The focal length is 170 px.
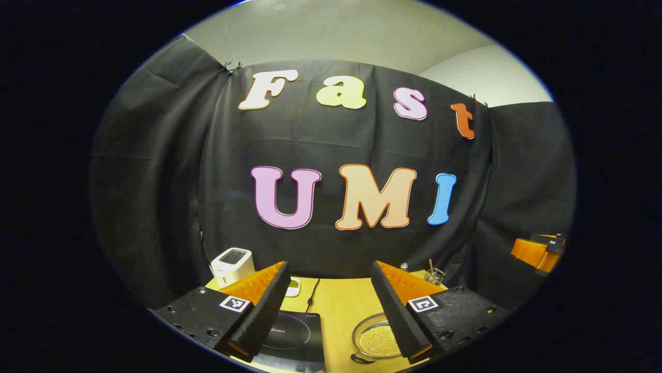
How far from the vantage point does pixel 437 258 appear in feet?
2.30

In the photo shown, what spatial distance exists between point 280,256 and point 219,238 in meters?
0.34

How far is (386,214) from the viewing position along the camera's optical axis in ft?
2.21

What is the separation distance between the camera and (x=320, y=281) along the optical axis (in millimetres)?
678

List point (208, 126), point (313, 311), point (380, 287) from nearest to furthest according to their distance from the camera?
point (380, 287) → point (313, 311) → point (208, 126)

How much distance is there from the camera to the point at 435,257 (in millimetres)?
702

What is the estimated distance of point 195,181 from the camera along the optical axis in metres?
0.66

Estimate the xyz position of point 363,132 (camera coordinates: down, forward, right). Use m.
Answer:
(-0.281, 0.669, 0.142)

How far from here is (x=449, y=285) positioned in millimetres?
667

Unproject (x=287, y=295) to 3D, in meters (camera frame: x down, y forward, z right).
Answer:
(0.493, 0.536, -0.177)

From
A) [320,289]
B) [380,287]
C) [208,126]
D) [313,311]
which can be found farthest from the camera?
[208,126]

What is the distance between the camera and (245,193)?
0.68 meters

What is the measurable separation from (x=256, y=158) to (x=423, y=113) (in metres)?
0.86

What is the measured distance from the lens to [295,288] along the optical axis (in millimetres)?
590

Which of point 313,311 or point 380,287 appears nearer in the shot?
point 380,287

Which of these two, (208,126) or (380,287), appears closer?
(380,287)

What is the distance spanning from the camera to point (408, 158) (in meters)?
0.67

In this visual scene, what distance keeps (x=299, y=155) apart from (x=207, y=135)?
56.4 centimetres

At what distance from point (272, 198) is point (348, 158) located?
0.38 m

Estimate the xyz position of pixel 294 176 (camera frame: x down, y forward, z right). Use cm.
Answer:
(-5.9, 66.9, -15.1)

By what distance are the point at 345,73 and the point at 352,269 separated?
113.1cm

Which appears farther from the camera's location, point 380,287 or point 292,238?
point 292,238

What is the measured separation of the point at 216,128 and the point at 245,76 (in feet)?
1.38
